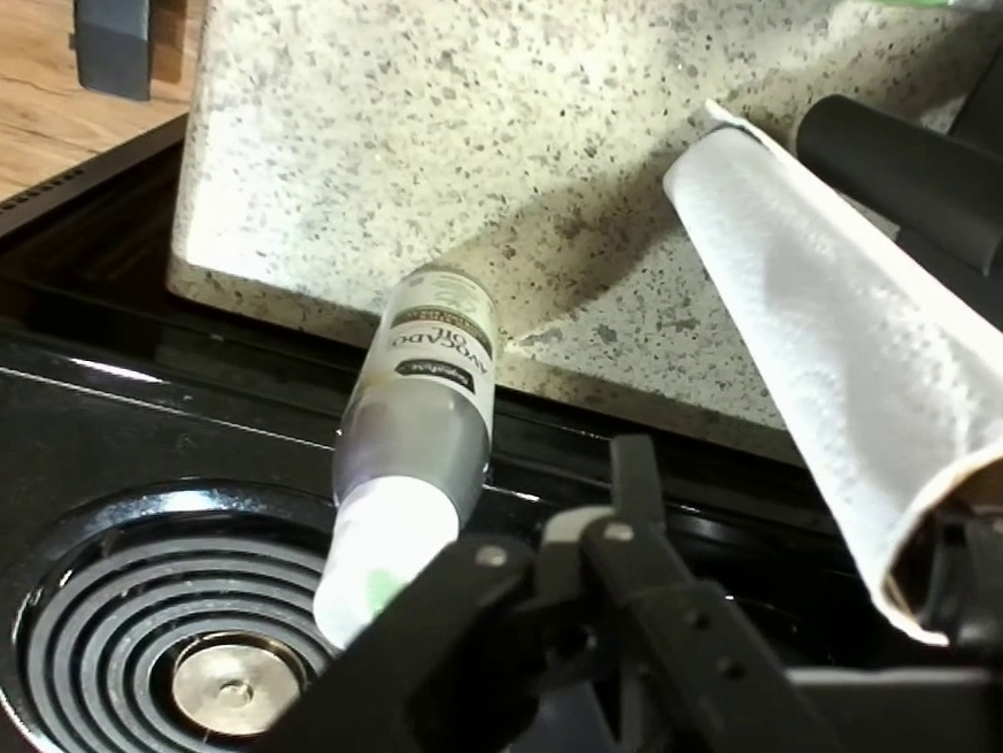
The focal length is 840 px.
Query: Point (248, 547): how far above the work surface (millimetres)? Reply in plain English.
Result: It's 62 mm up.
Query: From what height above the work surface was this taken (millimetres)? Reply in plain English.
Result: The camera is at 391 mm.
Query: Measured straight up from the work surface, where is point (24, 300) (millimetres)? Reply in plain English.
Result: Its height is 29 mm.
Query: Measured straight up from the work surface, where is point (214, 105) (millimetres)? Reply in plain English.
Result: It's 0 mm up.
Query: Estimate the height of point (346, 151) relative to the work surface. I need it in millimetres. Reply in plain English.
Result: Its height is 0 mm.
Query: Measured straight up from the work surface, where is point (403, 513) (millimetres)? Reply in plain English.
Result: Its height is 186 mm.
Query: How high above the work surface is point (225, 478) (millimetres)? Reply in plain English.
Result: Its height is 53 mm.
